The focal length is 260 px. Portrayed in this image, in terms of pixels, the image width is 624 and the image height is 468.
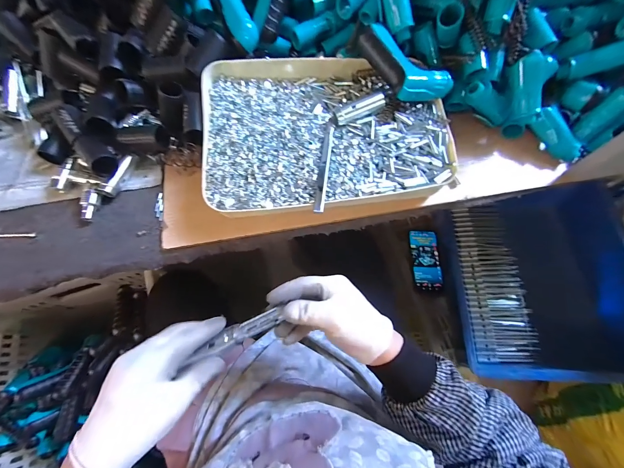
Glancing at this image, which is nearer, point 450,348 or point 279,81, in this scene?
point 279,81

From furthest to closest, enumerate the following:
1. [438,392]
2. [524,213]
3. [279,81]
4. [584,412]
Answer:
[524,213]
[584,412]
[279,81]
[438,392]

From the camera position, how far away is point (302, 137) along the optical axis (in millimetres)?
344

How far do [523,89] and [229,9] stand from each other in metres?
0.423

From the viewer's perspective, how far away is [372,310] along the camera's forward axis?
30.3 cm

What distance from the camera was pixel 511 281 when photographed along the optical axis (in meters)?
0.591

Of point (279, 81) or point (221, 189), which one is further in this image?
point (279, 81)

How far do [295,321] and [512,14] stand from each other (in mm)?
470

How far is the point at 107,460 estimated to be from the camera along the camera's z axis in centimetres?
21.3

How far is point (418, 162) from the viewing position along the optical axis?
0.343 meters

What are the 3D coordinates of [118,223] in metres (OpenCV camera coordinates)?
(-0.272, -0.015, 0.367)

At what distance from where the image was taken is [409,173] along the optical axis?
33.8cm

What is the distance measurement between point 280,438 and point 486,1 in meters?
0.579

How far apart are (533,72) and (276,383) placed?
562 mm

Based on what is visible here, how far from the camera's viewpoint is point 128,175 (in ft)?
1.283

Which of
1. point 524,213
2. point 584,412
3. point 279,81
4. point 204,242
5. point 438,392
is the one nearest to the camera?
point 438,392

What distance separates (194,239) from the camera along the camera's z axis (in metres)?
0.349

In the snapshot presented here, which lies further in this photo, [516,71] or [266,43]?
[266,43]

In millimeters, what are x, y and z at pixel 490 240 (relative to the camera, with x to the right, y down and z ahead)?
(414, 16, 606)

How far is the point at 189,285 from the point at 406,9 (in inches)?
23.30

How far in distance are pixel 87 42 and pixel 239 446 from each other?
57.3cm

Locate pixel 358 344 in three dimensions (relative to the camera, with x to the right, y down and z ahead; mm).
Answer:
(50, 118, 279)

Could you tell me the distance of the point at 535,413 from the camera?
27.59 inches
